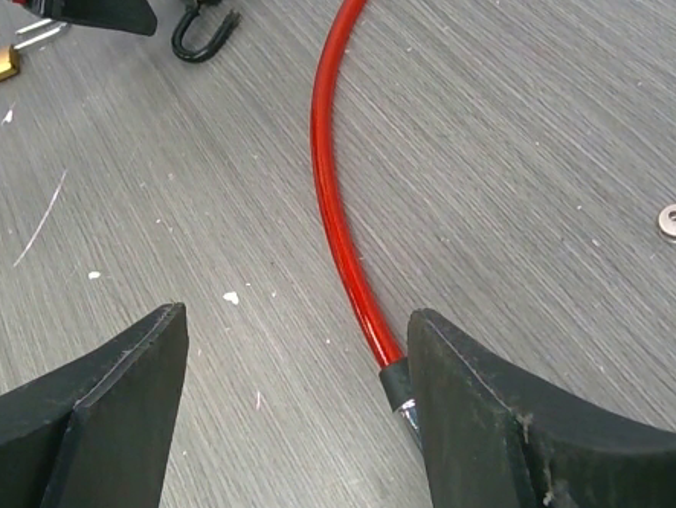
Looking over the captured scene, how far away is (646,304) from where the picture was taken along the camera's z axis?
0.298 m

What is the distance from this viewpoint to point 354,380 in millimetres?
322

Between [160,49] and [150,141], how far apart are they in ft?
0.280

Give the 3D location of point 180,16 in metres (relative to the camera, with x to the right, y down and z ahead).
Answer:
(-0.125, -0.190, 0.468)

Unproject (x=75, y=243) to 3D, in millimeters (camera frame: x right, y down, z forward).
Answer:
(-184, -7, 410)

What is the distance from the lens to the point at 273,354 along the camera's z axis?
1.115ft

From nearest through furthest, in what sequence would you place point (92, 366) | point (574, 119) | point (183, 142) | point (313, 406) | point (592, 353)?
point (92, 366), point (592, 353), point (313, 406), point (574, 119), point (183, 142)

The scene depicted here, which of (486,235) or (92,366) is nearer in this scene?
(92,366)

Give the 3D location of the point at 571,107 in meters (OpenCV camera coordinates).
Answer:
(0.133, -0.084, 0.348)

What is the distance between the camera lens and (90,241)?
40.7 centimetres

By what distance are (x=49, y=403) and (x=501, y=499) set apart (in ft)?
0.211

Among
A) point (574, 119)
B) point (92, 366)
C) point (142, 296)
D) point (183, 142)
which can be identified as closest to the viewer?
point (92, 366)

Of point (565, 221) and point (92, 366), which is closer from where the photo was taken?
point (92, 366)

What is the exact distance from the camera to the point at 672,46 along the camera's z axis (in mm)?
345

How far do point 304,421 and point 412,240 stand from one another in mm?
117

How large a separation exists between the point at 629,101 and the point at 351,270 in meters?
0.181

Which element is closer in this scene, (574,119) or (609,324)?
(609,324)

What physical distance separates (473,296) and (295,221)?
4.59 inches

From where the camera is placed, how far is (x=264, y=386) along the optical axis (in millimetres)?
334

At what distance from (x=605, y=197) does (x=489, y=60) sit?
11.4cm

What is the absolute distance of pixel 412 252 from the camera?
34.0 centimetres

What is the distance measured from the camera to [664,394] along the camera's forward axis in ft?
0.924

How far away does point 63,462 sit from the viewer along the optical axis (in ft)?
0.242
